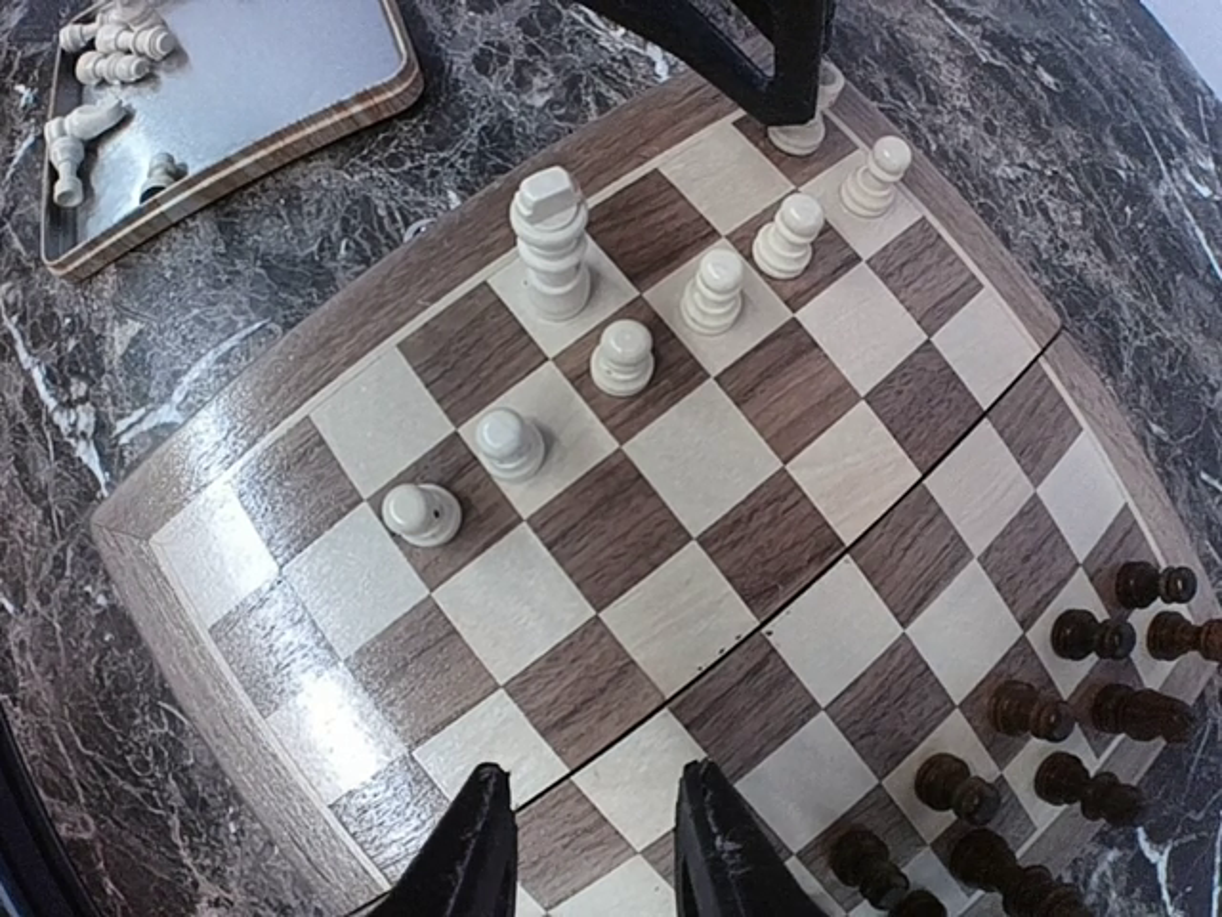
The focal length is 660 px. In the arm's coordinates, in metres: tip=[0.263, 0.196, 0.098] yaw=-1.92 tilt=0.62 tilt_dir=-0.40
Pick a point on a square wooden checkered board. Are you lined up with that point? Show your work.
Square wooden checkered board: pixel (659, 612)
Where the gripper would land, going straight down: (588, 711)
Gap right in the picture ≈ 0.018 m
Gap up in the picture ≈ 0.026 m
Picture right, in the arm's axes = (cos(yaw), sin(yaw)) = (cos(-1.92), sin(-1.92)) = (-0.342, -0.940)
Picture up, in the arm's axes = (-sin(yaw), cos(yaw)) = (0.940, -0.342)
Move = gap right * picture right + gap up * picture up = 0.018 * (-0.342, -0.940) + 0.026 * (0.940, -0.342) = (0.018, -0.026) m
Goal = tip + move = (0.263, 0.196) + (0.018, -0.026) = (0.281, 0.170) m
Distance to move = sqrt(0.018^2 + (-0.026)^2) = 0.032 m
Lined up (within 0.02 m)? 0.032 >= 0.02, so no
